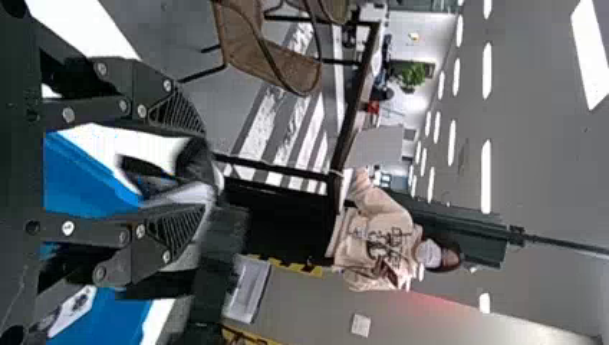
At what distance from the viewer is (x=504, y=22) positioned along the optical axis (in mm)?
5268

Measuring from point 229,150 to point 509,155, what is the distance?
384.7 cm

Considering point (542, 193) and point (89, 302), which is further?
point (542, 193)

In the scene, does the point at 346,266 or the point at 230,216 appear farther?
the point at 346,266

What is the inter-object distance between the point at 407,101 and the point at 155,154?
369.98 inches

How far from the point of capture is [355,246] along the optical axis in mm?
1702

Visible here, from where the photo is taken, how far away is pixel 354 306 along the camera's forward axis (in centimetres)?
244.5

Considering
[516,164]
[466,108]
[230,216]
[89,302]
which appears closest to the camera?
[230,216]

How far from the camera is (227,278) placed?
0.966 feet

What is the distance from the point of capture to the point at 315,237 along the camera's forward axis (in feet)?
5.732

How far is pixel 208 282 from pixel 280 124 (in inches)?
122.03

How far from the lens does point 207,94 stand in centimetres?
194.3

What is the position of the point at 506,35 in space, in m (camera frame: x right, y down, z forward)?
(3.341, -2.262, 5.108)

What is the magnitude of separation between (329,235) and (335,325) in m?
1.109

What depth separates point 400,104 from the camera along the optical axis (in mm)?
9182

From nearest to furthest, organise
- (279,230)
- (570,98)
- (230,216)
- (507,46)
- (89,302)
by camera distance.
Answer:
(230,216), (89,302), (279,230), (570,98), (507,46)

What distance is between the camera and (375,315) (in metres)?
2.378

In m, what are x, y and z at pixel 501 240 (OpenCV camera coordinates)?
(1.091, 0.385, 1.707)

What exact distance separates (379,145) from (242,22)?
2.762ft

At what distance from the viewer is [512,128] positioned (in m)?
4.248

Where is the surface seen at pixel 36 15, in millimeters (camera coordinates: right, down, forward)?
(-282, -165, 325)

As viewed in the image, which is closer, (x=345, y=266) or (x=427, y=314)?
(x=345, y=266)

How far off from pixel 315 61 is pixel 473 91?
6.019 m
